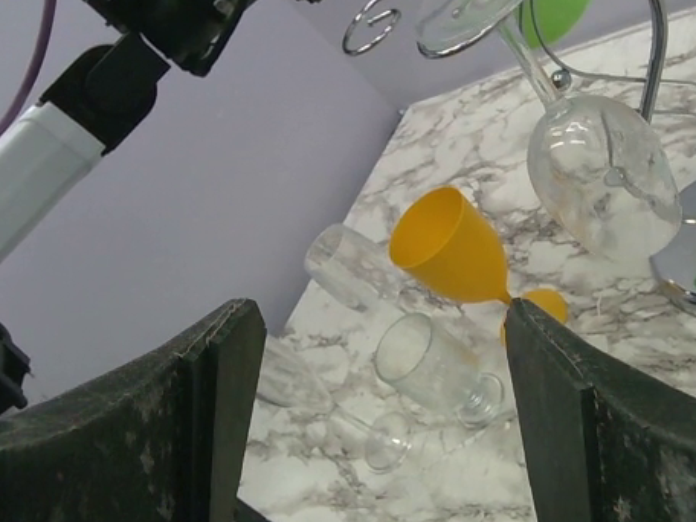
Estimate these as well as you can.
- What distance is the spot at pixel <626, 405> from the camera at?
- 78 millimeters.
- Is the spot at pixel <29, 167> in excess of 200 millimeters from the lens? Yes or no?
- Yes.
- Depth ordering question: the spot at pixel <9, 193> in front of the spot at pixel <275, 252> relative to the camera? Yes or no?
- Yes.
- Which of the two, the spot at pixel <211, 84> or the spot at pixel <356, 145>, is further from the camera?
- The spot at pixel <356, 145>.
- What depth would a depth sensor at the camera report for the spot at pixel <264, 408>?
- 854 millimeters.
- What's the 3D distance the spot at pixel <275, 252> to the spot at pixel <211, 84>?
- 283 millimeters.
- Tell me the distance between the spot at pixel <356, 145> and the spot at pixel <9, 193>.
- 727 millimeters.
